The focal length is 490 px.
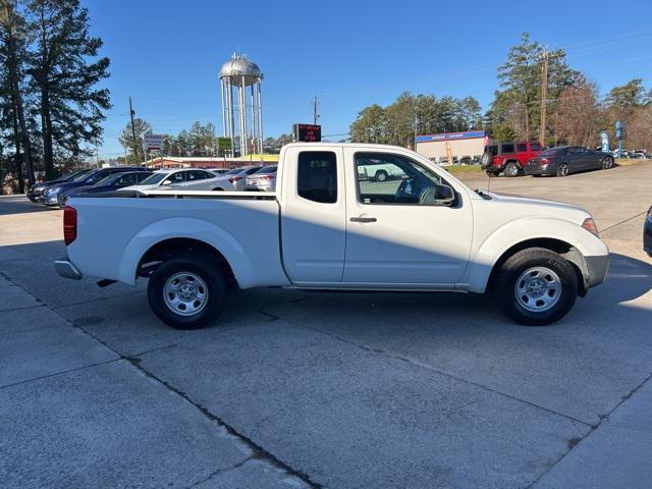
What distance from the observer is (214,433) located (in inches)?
129

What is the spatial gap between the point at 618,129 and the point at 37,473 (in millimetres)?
44213

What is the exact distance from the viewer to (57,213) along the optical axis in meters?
19.5

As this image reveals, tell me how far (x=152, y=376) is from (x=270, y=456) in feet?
5.33

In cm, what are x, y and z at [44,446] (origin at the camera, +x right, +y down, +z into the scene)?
(-178, 128, 312)

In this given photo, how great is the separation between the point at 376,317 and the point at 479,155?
59752 mm

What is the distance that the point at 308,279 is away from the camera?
523 cm

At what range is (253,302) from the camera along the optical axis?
6.42 meters

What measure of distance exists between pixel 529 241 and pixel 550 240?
245mm

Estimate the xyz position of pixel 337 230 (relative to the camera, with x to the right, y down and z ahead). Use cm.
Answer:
(12, -14, 507)

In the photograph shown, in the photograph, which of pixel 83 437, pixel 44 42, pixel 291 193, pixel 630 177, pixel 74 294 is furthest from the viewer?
pixel 44 42

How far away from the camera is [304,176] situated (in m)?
5.15

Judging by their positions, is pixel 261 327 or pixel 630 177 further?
pixel 630 177

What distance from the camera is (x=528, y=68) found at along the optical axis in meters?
79.1

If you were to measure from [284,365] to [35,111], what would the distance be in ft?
144

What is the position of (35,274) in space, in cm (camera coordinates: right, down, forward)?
(-490, 51, 833)

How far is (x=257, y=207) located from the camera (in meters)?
5.07

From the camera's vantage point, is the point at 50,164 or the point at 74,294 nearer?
the point at 74,294

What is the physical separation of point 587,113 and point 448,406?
64.6 m

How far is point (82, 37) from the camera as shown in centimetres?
3991

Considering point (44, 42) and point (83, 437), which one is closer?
point (83, 437)

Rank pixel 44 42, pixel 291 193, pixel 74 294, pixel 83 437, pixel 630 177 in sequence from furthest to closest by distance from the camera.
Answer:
pixel 44 42
pixel 630 177
pixel 74 294
pixel 291 193
pixel 83 437

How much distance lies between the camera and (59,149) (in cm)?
4303
